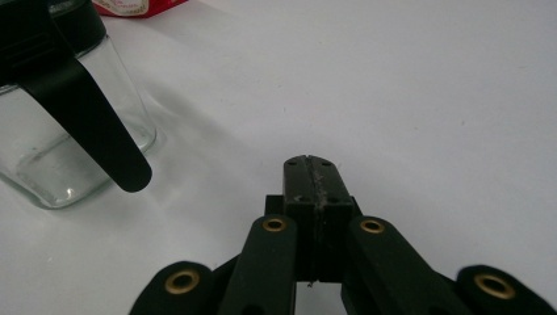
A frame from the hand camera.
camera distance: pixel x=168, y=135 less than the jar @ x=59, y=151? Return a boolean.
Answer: False
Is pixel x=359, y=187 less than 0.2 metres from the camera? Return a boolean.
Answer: True
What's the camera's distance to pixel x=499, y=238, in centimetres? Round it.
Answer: I'd estimate 12 centimetres.
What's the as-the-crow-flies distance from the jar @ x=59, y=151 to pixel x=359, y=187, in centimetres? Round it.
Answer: It comes to 14 centimetres.
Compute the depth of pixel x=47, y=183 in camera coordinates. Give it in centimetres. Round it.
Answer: Around 14 centimetres.
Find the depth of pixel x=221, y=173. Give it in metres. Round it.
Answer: Its depth is about 0.16 metres.
